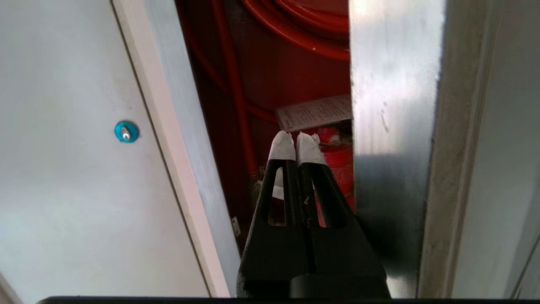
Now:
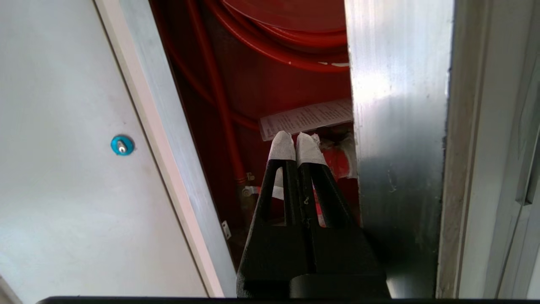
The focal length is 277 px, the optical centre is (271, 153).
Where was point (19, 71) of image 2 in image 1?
[17, 47]
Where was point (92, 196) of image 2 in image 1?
[92, 186]
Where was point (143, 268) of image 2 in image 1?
[143, 263]
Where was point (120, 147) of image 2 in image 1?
[124, 134]
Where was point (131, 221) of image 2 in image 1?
[133, 214]
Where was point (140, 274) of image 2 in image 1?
[140, 269]
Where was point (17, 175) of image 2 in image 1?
[13, 160]
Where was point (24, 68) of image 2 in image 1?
[24, 44]
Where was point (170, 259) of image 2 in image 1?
[172, 255]
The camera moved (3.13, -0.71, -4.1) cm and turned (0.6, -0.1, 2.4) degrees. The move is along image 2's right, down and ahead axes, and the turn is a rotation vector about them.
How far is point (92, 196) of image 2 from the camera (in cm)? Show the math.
Match in image 1: (92, 186)
Lens distortion: small
Corrected for the turn = (92, 186) rotated by (-0.6, 0.1, -2.4) degrees = (94, 196)
Shift in x = 94 - 92 = 2 px, too small to triangulate
Depth ≈ 65.3 cm
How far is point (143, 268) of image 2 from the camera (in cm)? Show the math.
Match in image 1: (143, 263)
Lens distortion: small
Corrected for the turn = (143, 263) rotated by (-0.6, 0.1, -2.4) degrees = (148, 272)
Shift in x = 148 - 143 = 5 px, too small to triangulate
Depth ≈ 74.3 cm
